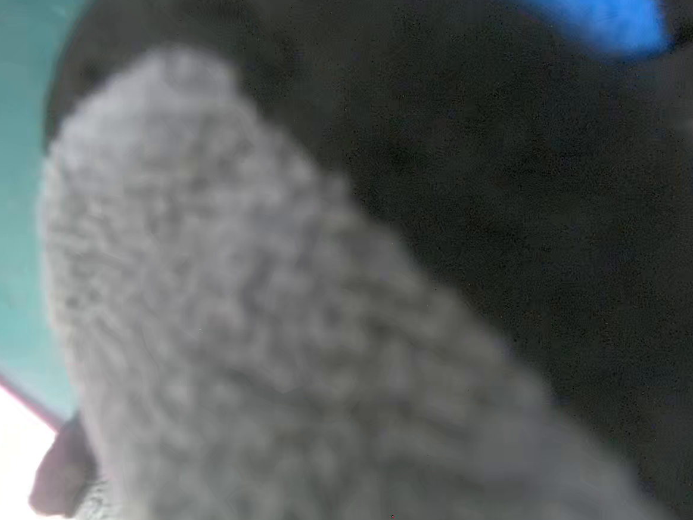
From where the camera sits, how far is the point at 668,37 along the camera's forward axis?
0.078m

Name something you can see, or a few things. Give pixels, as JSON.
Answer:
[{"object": "cloth", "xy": [260, 343]}]

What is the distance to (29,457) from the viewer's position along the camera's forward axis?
140mm

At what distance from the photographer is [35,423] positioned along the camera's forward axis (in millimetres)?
130

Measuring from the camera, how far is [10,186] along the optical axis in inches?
3.31

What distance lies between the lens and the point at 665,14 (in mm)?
78

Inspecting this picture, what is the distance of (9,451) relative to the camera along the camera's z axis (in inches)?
5.44

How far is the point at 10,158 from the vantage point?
3.17 inches

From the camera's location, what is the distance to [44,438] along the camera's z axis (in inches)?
5.27

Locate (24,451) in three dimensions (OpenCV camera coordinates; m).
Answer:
(-0.127, 0.071, 0.138)

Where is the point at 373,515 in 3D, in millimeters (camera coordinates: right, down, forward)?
(3, 25, 42)
